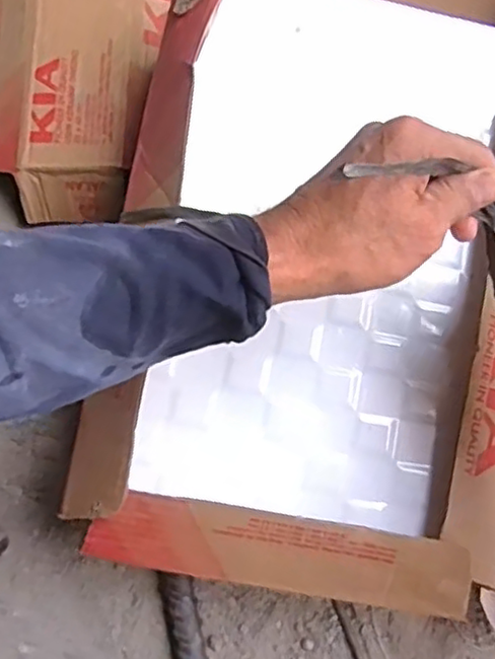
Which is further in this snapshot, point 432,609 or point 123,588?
point 123,588

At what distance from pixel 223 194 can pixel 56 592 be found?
13.33 inches

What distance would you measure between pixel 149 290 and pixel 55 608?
37.5 centimetres

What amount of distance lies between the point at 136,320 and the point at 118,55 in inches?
15.06

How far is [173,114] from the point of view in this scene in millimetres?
441

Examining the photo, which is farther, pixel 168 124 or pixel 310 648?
pixel 310 648

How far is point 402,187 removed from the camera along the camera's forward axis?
0.293 meters

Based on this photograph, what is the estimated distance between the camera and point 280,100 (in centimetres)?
47.5

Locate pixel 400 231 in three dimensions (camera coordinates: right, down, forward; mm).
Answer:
(70, -45, 295)

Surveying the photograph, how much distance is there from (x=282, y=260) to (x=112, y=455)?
0.188 m

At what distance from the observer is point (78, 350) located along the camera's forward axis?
273mm

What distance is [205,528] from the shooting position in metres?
0.419

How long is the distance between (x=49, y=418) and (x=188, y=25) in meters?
0.325

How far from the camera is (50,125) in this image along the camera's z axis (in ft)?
1.867

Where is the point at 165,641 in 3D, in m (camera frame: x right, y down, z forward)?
(-0.061, 0.241, 0.534)

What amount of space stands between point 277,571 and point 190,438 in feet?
0.334

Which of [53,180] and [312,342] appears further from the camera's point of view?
[53,180]

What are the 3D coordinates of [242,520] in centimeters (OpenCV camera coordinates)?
(-0.2, 11.7, 41.7)

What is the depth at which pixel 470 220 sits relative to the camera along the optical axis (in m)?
0.341

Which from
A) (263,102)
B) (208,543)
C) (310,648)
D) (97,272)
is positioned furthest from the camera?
(310,648)

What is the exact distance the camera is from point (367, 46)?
506 mm

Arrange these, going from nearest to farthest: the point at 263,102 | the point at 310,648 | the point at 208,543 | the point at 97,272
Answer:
the point at 97,272 < the point at 208,543 < the point at 263,102 < the point at 310,648

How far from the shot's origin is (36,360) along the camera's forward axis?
0.879 ft
